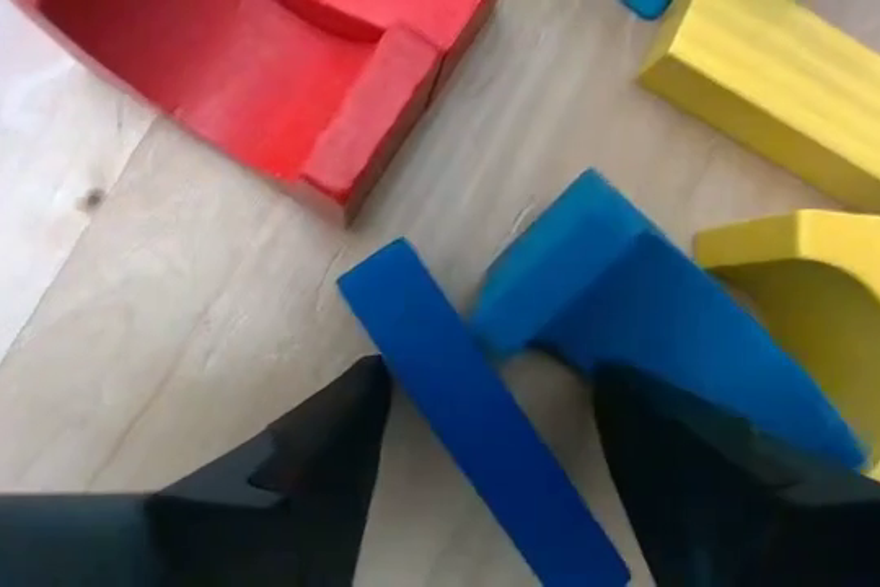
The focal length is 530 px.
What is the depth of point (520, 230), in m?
0.112
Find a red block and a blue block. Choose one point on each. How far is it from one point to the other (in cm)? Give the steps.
Red block: at (297, 80), depth ≈ 9.4 cm
Blue block: at (406, 315), depth ≈ 8.2 cm
Difference in the image plane ≈ 4.6 cm
Depth difference = 9.4 - 8.2 = 1.2 cm
Straight-line distance = sqrt(difference in the image plane^2 + depth difference^2) = sqrt(4.6^2 + 1.2^2) = 4.8 cm
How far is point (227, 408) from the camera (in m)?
0.104
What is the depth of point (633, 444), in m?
0.086
